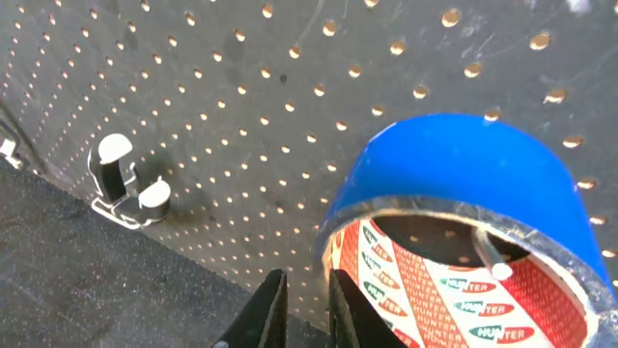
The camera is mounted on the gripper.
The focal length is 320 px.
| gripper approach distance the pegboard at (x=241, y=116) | 9cm |
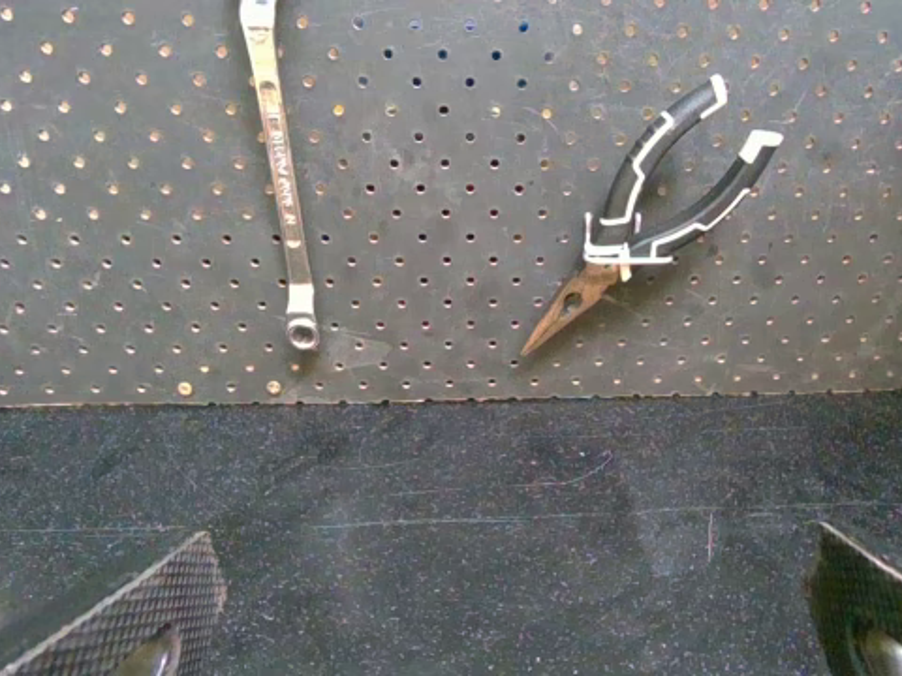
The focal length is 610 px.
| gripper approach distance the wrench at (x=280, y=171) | 22cm |
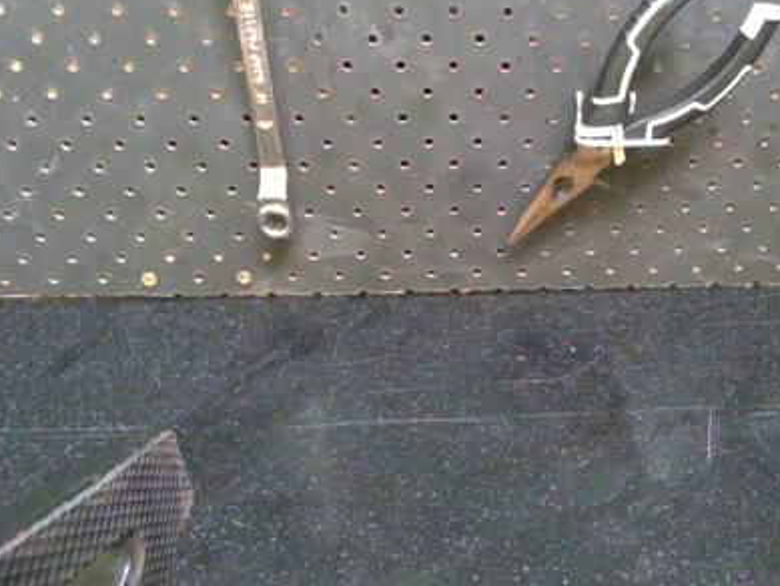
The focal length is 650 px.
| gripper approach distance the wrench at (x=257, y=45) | 22cm |
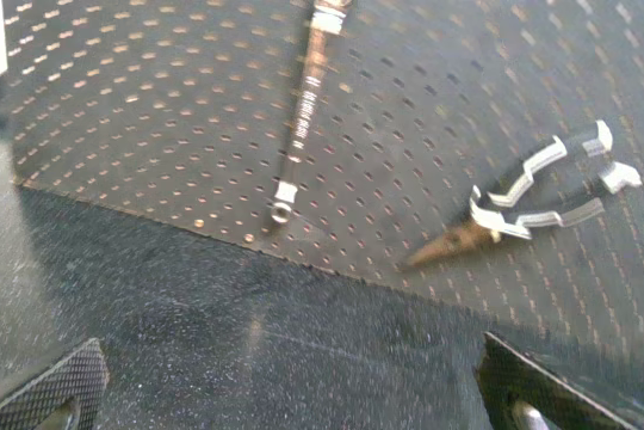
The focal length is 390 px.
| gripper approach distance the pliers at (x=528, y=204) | 23cm |
